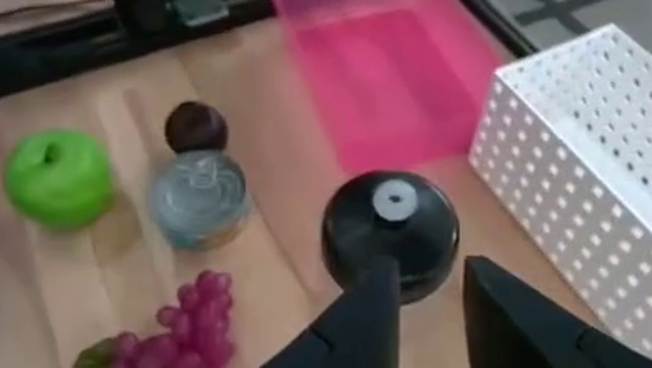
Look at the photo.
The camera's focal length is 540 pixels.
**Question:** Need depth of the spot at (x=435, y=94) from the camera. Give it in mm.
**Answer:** approx. 594 mm

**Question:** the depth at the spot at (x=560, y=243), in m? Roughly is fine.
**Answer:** approx. 0.44 m

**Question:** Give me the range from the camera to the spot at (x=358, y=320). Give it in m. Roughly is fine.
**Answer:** approx. 0.08 m

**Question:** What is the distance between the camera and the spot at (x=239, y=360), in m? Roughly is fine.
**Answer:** approx. 0.43 m

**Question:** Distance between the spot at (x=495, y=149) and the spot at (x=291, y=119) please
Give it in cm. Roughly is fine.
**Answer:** approx. 21 cm

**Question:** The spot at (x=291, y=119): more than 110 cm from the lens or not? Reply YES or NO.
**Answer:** NO

